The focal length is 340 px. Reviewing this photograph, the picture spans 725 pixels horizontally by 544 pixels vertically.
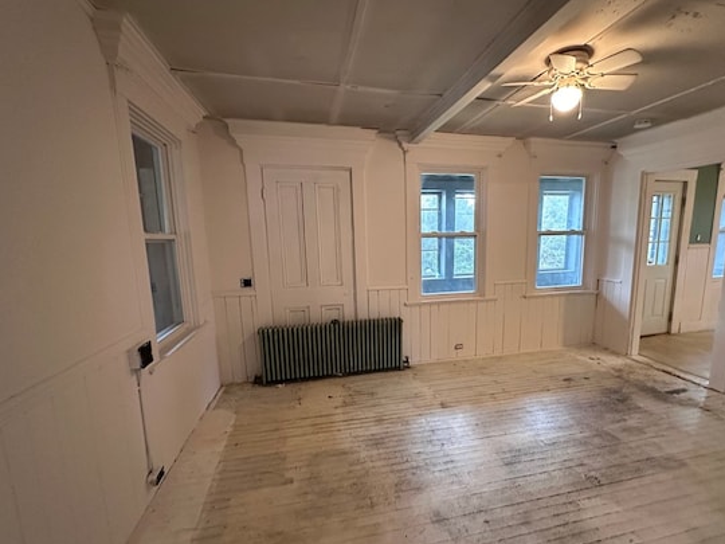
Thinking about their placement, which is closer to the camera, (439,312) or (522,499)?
(522,499)

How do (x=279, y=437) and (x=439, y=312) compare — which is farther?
(x=439, y=312)

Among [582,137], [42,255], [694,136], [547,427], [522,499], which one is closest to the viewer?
[42,255]

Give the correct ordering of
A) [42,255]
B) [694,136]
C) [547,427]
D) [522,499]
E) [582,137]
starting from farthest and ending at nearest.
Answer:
1. [582,137]
2. [694,136]
3. [547,427]
4. [522,499]
5. [42,255]

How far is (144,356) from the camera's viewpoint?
193 cm

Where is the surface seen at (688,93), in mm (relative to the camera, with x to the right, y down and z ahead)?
(2534, -1378, 2568)

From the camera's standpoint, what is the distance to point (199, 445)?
8.28 ft

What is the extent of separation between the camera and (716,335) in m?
2.92

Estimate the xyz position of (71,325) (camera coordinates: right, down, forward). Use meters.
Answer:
(-1.13, 0.22, 1.43)

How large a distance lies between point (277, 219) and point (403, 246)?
1351 millimetres

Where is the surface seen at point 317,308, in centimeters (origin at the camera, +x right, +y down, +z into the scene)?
(-46, 40, 373)

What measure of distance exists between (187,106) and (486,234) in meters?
3.11

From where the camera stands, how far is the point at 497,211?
394cm

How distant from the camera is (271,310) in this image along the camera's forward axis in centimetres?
365

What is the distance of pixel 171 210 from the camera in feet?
9.31

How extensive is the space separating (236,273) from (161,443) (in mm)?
1742

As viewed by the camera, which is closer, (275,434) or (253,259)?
(275,434)

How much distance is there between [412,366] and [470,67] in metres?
2.89

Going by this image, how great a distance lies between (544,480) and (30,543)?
2.34 m

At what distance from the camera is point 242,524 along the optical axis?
1775 mm

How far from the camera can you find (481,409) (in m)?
2.82

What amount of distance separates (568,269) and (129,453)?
470 cm

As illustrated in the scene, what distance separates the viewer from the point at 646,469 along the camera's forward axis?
1.96 metres
